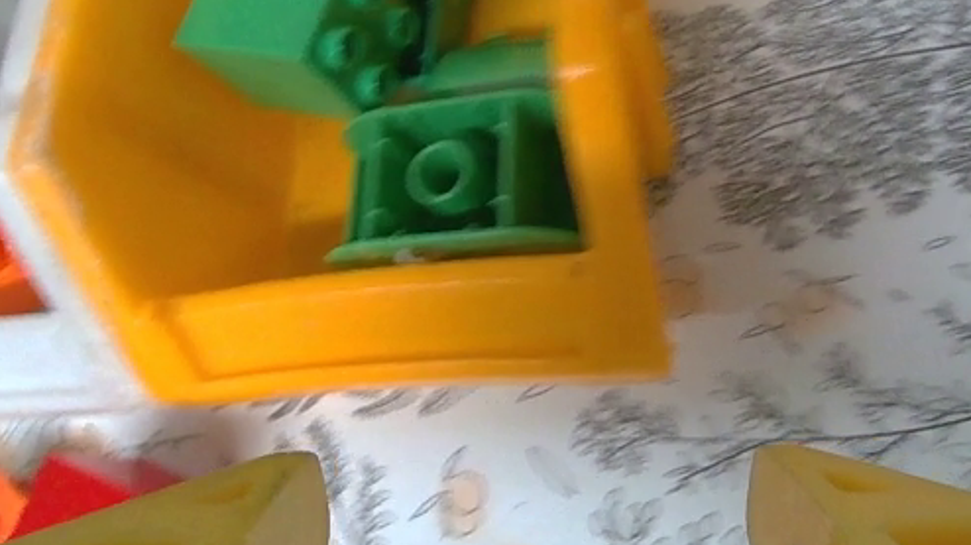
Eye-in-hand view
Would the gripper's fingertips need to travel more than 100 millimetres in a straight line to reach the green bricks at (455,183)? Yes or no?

No

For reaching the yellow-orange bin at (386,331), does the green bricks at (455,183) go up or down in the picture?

Down

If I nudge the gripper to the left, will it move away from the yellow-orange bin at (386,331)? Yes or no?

No

